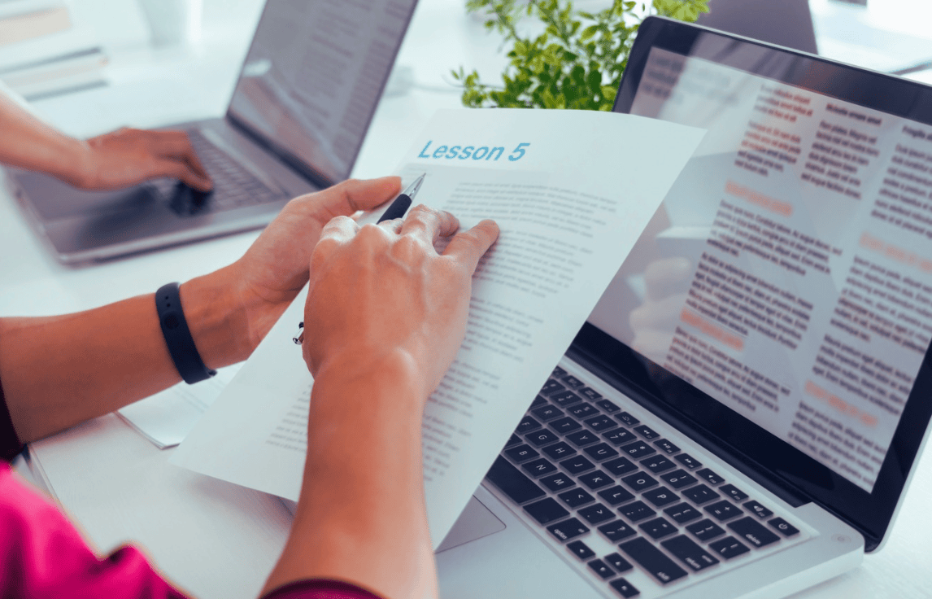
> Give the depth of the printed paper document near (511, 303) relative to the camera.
About 23.3 in
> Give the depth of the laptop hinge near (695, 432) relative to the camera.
About 24.6 in
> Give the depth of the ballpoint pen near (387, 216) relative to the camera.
About 26.1 in
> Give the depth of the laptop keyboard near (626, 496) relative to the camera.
About 22.9 in
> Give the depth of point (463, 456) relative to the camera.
About 21.8 in
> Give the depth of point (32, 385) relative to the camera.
About 27.2 in
